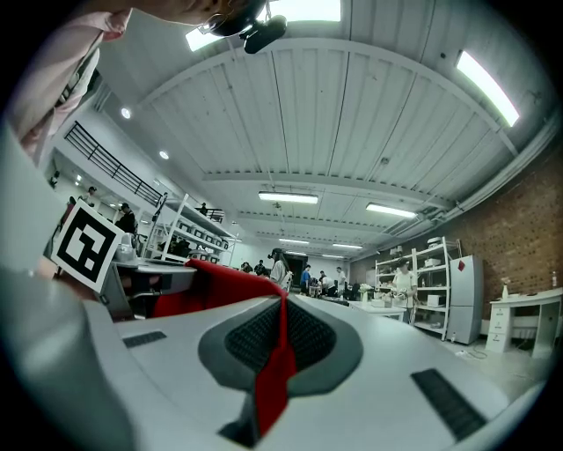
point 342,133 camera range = 4.9 feet.
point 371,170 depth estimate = 6.4 feet.
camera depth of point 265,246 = 18.2 feet.
